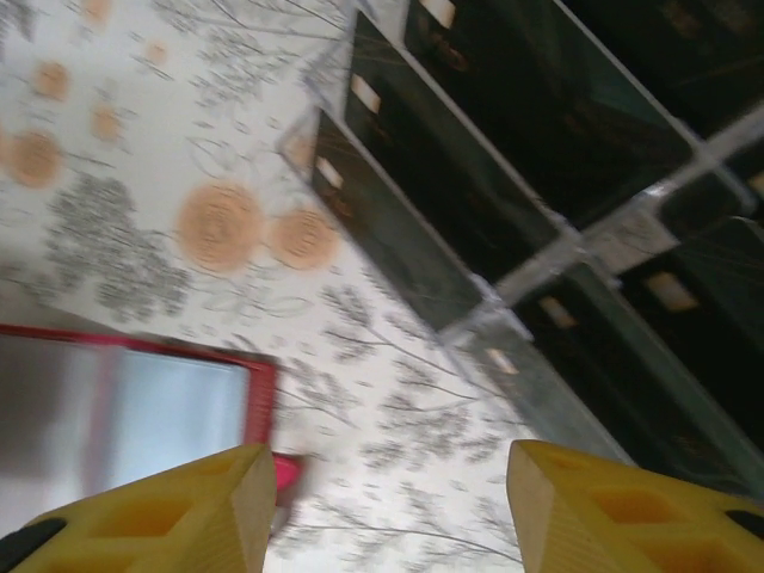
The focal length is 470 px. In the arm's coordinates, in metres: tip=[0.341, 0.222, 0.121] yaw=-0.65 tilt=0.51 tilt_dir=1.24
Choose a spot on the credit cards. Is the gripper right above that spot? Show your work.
Credit cards: at (478, 167)
Where the gripper would land: (432, 381)
Error right in the image ≈ 0.020 m
Error up in the image ≈ 0.070 m
Image right, in the arm's axes = (cos(yaw), sin(yaw)) = (cos(-0.65), sin(-0.65)) = (0.796, -0.605)
Image up, in the arm's axes = (-sin(yaw), cos(yaw)) = (0.605, 0.796)
Move = error right × image right + error up × image up = 0.020 × (0.796, -0.605) + 0.070 × (0.605, 0.796) = (0.058, 0.044) m
Goal = tip + move = (0.341, 0.222) + (0.058, 0.044) = (0.399, 0.266) m
Distance to move = √(0.058² + 0.044²) = 0.073 m
Lined up (within 0.02 m)? 0.073 ≥ 0.02, so no
